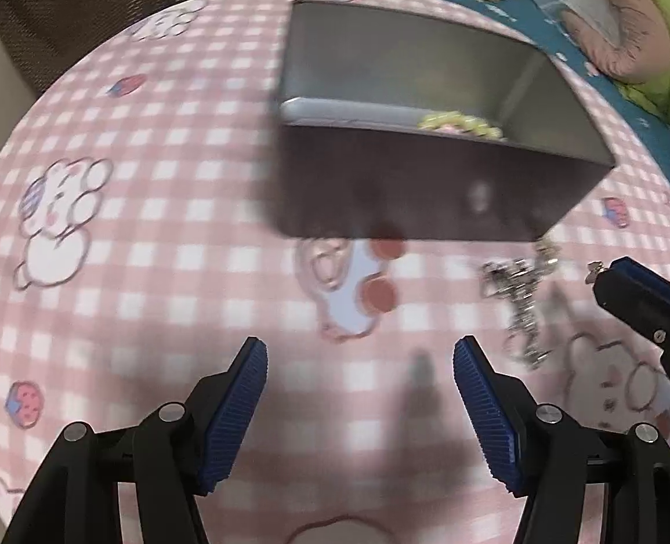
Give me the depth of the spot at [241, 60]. 211 millimeters
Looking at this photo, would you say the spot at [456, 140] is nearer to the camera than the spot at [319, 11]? yep
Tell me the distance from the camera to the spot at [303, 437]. 126 millimeters
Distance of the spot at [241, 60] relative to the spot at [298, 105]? 69 millimeters
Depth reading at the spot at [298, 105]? 193 millimeters
